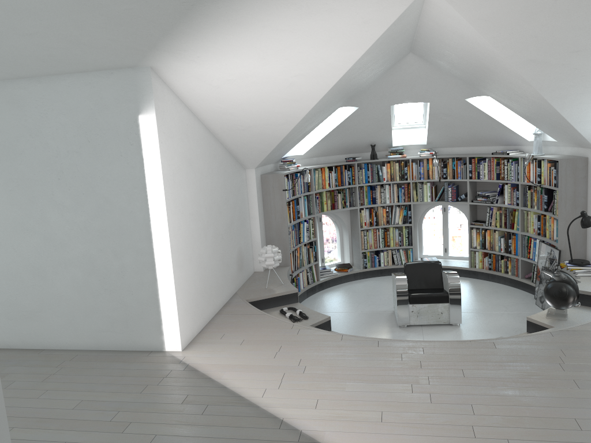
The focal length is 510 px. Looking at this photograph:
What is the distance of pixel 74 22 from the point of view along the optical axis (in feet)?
12.5

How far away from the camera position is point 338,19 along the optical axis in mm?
3738

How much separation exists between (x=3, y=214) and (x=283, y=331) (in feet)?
9.65

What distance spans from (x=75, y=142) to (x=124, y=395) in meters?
2.26

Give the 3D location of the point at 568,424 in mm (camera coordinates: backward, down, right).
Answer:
(-3286, 1401, 1755)

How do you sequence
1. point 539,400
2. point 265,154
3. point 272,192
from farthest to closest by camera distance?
point 272,192 → point 265,154 → point 539,400

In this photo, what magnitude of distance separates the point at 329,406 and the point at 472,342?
1.60 meters

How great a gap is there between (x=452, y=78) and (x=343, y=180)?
253 centimetres

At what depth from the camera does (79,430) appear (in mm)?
3615

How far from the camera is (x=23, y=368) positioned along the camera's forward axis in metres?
4.69

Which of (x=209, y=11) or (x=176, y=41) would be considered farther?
(x=176, y=41)

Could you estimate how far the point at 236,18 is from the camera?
3.75 meters

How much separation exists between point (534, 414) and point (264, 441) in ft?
5.94

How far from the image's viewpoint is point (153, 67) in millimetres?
4439

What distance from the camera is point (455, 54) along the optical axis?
519 centimetres

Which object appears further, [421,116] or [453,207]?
[453,207]

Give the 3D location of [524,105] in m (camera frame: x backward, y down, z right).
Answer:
(-5.95, -1.17, 2.66)

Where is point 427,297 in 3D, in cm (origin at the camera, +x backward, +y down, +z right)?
(-663, 118, 171)

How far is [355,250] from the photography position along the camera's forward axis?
29.6 ft

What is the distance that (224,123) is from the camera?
18.4 feet

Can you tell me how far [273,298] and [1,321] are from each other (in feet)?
9.60

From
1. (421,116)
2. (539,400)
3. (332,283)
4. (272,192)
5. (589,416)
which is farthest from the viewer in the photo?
(421,116)

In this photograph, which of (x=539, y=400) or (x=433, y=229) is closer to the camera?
(x=539, y=400)
